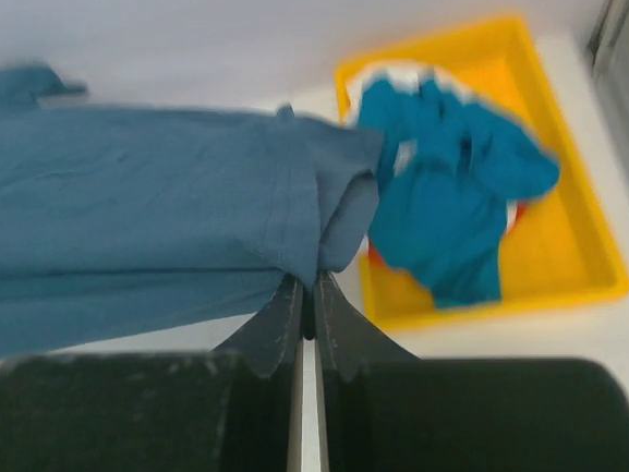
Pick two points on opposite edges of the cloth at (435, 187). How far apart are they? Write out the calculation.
Real size ≈ 19.8 cm
Opposite edges: (396, 268), (478, 99)
Apparent size = sqrt((478 - 396)^2 + (268 - 99)^2) = 188 px
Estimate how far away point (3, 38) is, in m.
0.579
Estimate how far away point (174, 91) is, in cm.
67.9
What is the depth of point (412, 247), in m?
0.426
